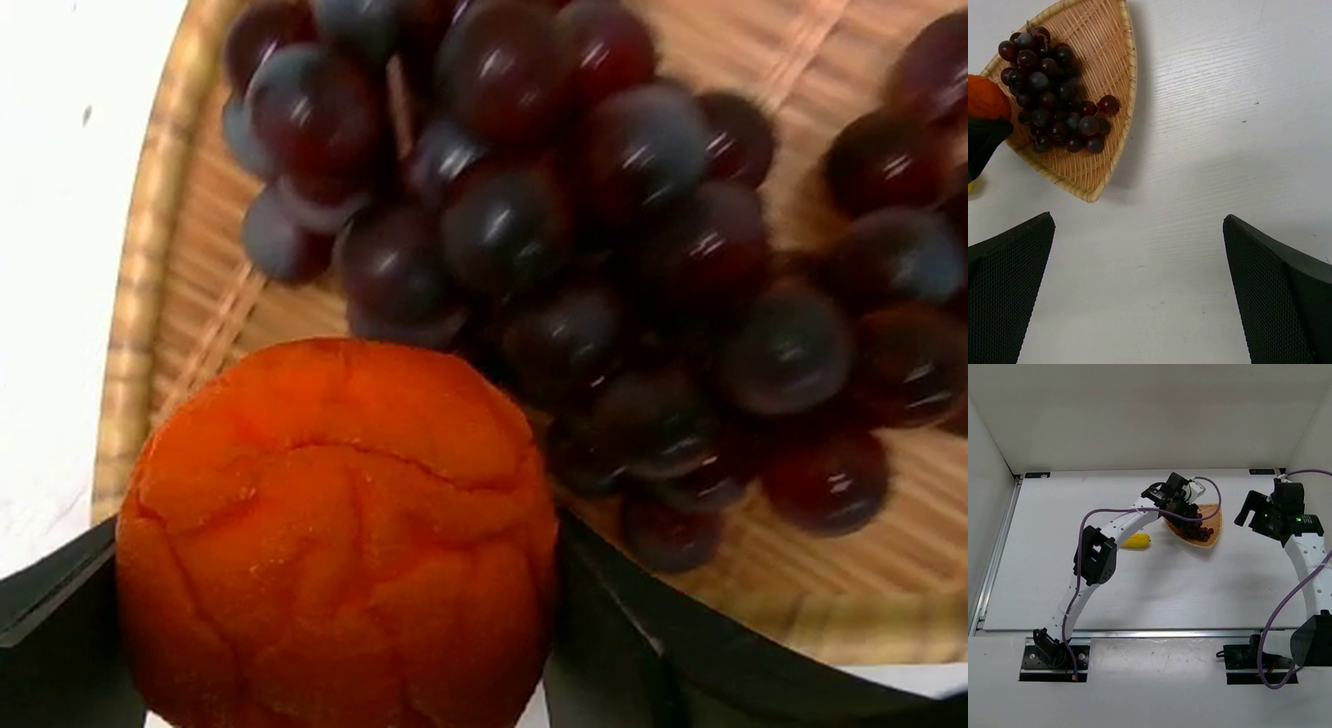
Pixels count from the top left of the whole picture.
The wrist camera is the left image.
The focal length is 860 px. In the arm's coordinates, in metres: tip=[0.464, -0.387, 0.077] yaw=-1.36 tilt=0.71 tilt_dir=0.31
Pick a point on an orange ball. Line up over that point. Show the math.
Orange ball: at (334, 563)
Where the gripper would land: (348, 524)
Error right in the picture: about 0.004 m
Error up in the picture: about 0.009 m (as if seen from straight overhead; perspective puts the point's pixel below the landing spot)
Picture right, in the arm's axes = (cos(yaw), sin(yaw)) = (cos(-1.36), sin(-1.36)) = (0.209, -0.978)
Picture up, in the arm's axes = (-sin(yaw), cos(yaw)) = (0.978, 0.209)
Move = error right * picture right + error up * picture up = 0.004 * (0.209, -0.978) + 0.009 * (0.978, 0.209) = (0.010, -0.002) m
Goal = tip + move = (0.464, -0.387) + (0.010, -0.002) = (0.474, -0.389) m
Distance to move = sqrt(0.010^2 + (-0.002)^2) = 0.010 m
Lined up before the move (within 0.02 m)? 0.010 < 0.02, so yes
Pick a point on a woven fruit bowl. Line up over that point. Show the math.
Woven fruit bowl: at (148, 311)
Where the gripper would land: (348, 524)
Error right in the picture: about -0.044 m
Error up in the picture: about 0.036 m
Picture right, in the arm's axes = (cos(yaw), sin(yaw)) = (cos(-1.36), sin(-1.36)) = (0.209, -0.978)
Picture up, in the arm's axes = (-sin(yaw), cos(yaw)) = (0.978, 0.209)
Move = error right * picture right + error up * picture up = -0.044 * (0.209, -0.978) + 0.036 * (0.978, 0.209) = (0.026, 0.051) m
Goal = tip + move = (0.464, -0.387) + (0.026, 0.051) = (0.490, -0.336) m
Distance to move = sqrt(0.026^2 + 0.051^2) = 0.057 m
Lined up before the move (within 0.02 m)? 0.057 >= 0.02, so no
